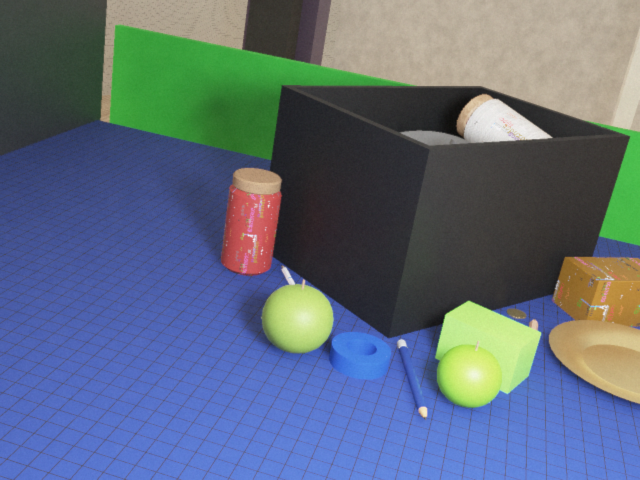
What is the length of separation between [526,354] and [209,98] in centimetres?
91.2

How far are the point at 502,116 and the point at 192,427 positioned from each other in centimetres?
57.6

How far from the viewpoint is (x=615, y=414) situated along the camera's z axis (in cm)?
80.1

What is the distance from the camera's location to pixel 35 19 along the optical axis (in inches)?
48.33

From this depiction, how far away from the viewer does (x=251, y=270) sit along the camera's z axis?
957mm

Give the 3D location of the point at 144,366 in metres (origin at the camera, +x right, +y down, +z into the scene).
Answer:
(-0.167, 0.120, 0.745)

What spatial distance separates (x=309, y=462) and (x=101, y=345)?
249mm

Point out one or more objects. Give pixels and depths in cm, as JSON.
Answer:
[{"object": "pen", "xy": [412, 379], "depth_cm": 78.3}, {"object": "box", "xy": [600, 289], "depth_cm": 96.2}]

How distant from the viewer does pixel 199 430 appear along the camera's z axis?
66.9 centimetres

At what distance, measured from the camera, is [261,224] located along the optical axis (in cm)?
93.6

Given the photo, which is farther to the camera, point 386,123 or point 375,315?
point 386,123

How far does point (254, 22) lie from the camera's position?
118.52 inches

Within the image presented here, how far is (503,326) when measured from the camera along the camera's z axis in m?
0.825

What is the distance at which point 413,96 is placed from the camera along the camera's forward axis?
1.107m

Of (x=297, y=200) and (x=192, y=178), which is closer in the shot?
(x=297, y=200)

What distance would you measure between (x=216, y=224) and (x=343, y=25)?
4.574 metres

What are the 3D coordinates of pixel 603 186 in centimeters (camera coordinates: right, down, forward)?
(37.4, -7.1, 103.4)

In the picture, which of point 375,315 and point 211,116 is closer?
point 375,315
